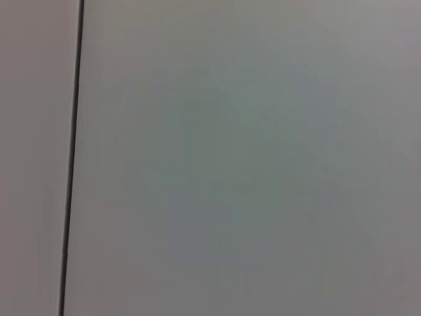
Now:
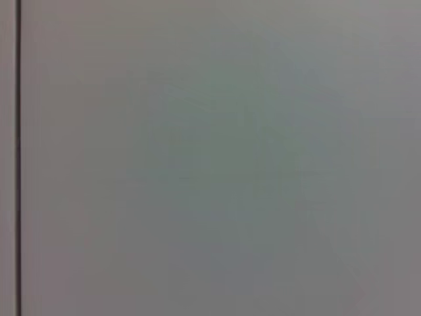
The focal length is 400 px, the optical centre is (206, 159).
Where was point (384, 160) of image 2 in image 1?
[400, 184]
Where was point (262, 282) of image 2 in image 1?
[283, 289]
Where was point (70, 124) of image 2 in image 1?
[118, 133]
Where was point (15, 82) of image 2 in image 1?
[73, 94]
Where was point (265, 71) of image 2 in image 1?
[295, 97]
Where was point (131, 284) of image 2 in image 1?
[164, 282]
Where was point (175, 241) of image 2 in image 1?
[205, 245]
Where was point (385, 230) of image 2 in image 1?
[399, 248]
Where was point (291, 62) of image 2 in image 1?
[319, 90]
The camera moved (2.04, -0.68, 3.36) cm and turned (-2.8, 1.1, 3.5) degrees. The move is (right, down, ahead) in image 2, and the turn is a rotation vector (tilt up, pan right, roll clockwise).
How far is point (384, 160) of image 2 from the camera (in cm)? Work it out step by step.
In image 1: (400, 184)
Lens distortion: small
Without the rotation = (400, 184) rotated by (2.8, -1.1, -3.5) degrees = (391, 153)
Shift in x = 391 - 384 = 7 px, too small to triangulate
Depth ≈ 32.4 cm
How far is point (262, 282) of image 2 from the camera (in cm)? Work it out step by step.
In image 1: (283, 289)
Lens distortion: small
Without the rotation = (283, 289) rotated by (2.8, -1.1, -3.5) degrees = (281, 263)
Shift in x = 281 - 262 = 19 px
Pixels from centre = 281 - 206 = 75 px
Depth = (focal length * move right - pixels from centre * move ahead) / shift = (400 * 2.04 - 75 * 3.36) / 19 = (816 - 252) / 19 = 564 / 19 = 29.7 cm
